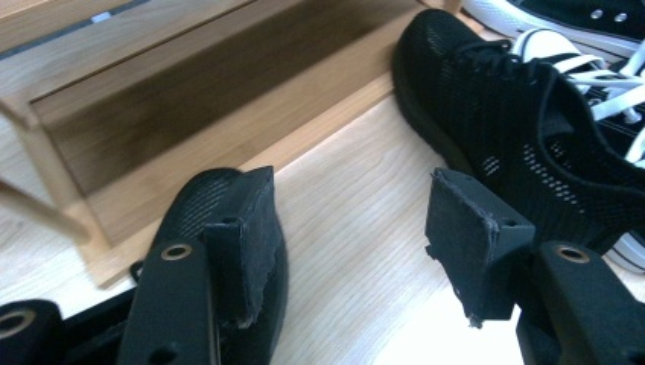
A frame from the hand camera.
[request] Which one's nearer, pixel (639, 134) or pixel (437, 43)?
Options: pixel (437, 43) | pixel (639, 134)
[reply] pixel (639, 134)
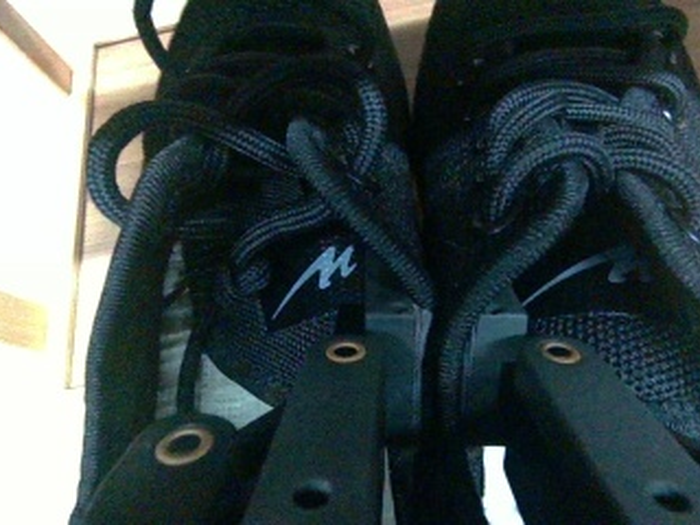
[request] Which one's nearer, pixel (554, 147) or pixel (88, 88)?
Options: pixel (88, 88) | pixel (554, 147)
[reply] pixel (554, 147)
